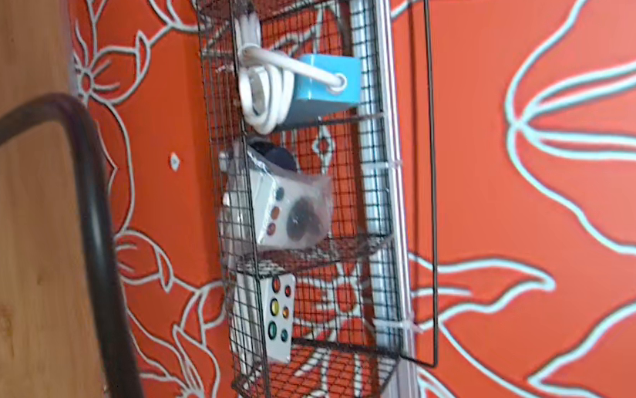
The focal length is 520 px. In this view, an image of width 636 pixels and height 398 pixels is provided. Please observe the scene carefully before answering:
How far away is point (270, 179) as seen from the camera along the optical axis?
17.76 inches

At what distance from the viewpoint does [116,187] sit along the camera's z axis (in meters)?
0.674

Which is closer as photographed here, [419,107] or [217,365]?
[419,107]

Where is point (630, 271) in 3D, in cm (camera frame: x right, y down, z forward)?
(23.5, 5.6, 51.7)

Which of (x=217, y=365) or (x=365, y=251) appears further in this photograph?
(x=217, y=365)

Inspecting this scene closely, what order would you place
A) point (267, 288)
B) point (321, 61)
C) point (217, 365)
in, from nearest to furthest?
point (321, 61)
point (267, 288)
point (217, 365)

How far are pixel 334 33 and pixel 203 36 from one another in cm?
15.5

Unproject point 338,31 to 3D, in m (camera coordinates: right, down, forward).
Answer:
(0.013, -0.159, 0.561)

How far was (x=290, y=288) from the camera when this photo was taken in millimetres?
536

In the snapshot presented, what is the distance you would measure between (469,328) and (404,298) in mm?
62

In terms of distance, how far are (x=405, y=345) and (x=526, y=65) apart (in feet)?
0.836

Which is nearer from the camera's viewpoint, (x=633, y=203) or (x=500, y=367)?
(x=633, y=203)

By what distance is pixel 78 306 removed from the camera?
629 millimetres

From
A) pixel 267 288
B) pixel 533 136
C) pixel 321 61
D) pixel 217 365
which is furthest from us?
pixel 217 365

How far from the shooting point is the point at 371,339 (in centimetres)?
58.4

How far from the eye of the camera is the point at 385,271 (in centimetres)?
55.0

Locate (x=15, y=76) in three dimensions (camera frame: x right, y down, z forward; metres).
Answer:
(-0.356, -0.139, 0.548)

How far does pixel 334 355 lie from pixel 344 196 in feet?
0.554

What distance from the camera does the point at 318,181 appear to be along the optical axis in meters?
0.512

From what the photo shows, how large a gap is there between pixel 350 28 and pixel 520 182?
202mm

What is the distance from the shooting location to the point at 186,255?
0.653 metres

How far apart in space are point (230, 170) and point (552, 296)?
0.980 feet

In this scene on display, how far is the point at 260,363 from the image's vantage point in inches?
18.40
